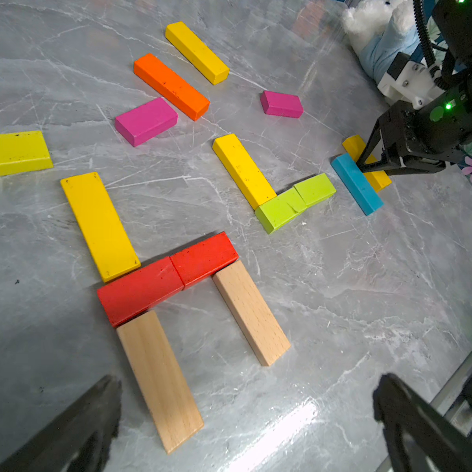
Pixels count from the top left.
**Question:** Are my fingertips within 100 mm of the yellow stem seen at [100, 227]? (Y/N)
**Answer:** N

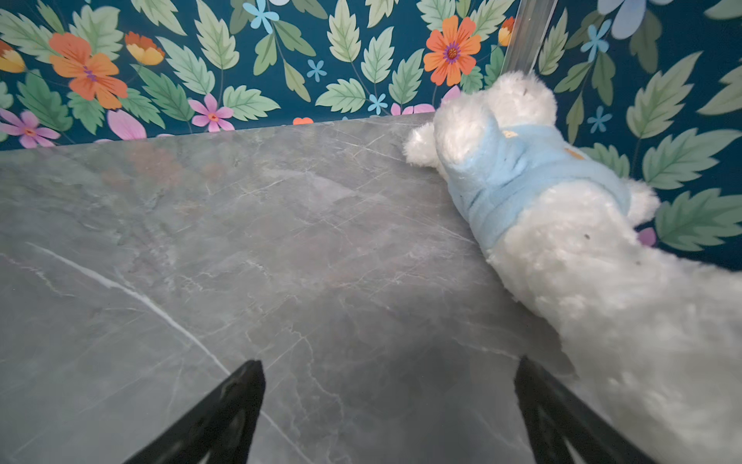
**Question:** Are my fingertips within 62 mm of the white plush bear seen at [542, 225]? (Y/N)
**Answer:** N

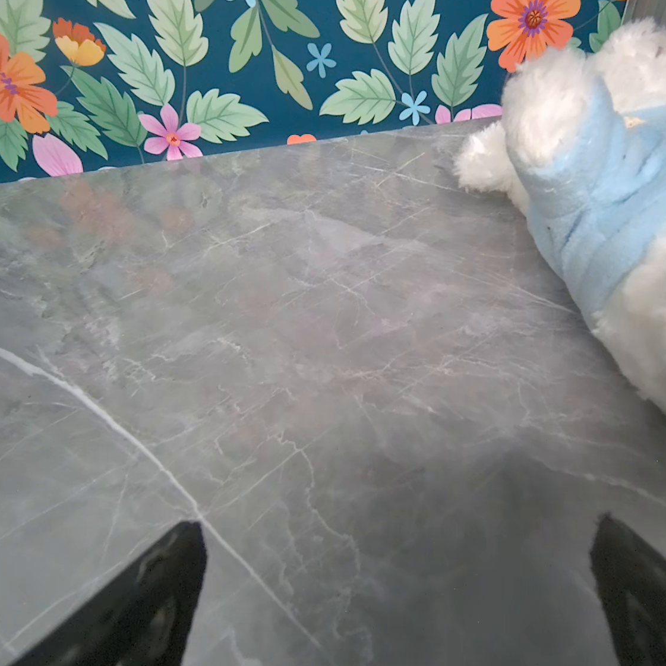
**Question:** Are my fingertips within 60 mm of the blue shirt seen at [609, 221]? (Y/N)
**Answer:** N

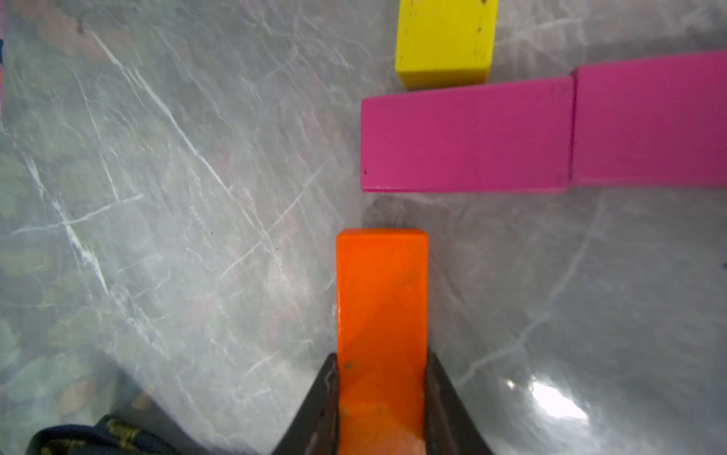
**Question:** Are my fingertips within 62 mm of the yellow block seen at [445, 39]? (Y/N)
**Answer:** N

